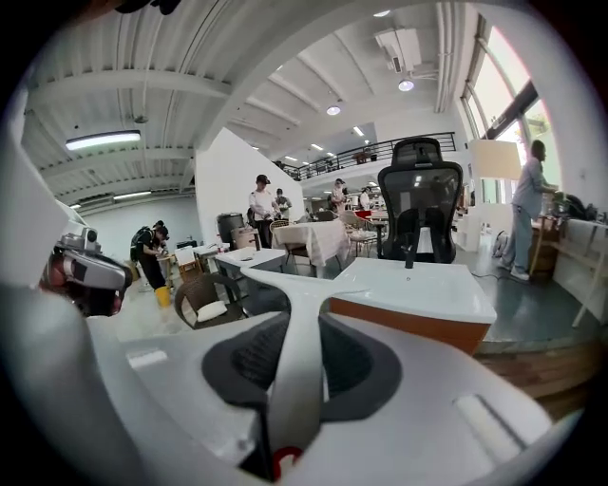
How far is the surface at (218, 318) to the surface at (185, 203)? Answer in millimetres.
approx 5690 millimetres
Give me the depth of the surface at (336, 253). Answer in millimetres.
It's 1716 millimetres away.
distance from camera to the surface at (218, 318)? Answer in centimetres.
It's roughly 99.7 centimetres from the lens.
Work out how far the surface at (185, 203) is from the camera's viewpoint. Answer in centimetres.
About 453.2 centimetres.
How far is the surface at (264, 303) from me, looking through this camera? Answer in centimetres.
Depth: 122.0 centimetres.
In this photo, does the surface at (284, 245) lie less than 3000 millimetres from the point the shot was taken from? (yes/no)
Yes.
